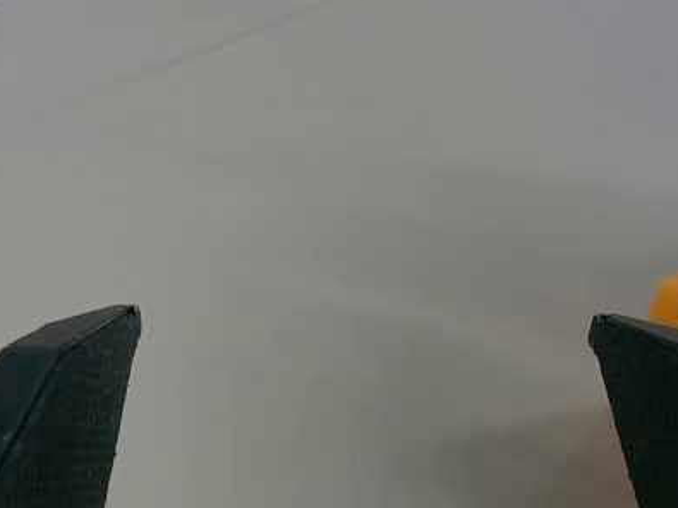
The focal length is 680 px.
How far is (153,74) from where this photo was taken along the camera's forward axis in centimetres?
30.0

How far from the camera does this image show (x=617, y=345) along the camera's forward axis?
98 millimetres

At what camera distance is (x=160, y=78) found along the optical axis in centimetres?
29.6

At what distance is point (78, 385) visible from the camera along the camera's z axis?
0.08 metres

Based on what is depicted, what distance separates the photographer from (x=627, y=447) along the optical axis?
9.1cm

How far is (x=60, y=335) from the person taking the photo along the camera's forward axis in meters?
0.08

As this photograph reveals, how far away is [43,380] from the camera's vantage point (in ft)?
0.22

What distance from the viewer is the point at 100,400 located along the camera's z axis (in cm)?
8.3

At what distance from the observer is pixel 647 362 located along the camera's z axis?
0.09 m
